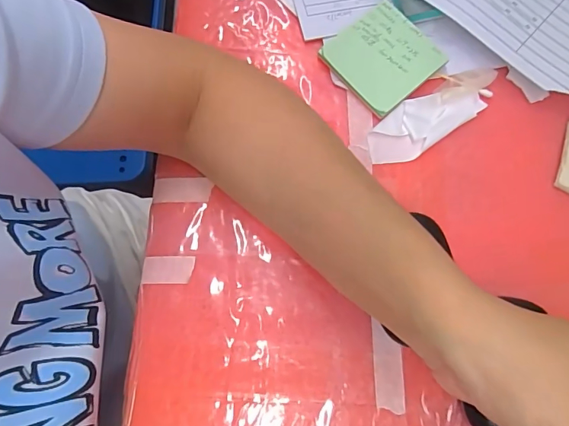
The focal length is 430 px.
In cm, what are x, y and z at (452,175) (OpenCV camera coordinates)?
(13.0, -2.9, 33.1)

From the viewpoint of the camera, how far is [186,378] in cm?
29.5

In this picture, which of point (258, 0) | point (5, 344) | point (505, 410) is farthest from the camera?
point (258, 0)

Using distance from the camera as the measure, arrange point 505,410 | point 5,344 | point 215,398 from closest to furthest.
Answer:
point 505,410
point 5,344
point 215,398

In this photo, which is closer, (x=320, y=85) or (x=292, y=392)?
(x=292, y=392)

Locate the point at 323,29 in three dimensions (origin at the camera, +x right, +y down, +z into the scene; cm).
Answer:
(3.3, -15.7, 36.4)

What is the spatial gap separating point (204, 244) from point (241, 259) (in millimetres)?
30

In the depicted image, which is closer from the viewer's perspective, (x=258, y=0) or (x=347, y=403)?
(x=347, y=403)

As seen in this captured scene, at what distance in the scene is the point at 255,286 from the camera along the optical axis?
1.023 feet

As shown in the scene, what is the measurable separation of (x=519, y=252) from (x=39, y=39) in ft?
1.065

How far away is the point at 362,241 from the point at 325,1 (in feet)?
0.812

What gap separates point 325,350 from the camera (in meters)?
0.299

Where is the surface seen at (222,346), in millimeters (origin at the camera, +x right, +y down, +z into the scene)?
(-43, 91, 300)

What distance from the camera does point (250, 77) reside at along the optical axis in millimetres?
268

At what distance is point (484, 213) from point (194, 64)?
0.761 feet

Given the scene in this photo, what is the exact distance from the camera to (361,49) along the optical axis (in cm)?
35.0

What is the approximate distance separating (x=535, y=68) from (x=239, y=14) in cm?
24.8

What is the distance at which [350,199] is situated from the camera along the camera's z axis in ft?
0.751

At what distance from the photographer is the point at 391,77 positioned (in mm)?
344

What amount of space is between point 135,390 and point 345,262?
0.562ft

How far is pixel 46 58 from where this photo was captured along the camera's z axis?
20.1cm

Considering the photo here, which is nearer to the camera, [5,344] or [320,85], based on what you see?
[5,344]

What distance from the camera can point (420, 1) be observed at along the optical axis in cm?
35.6
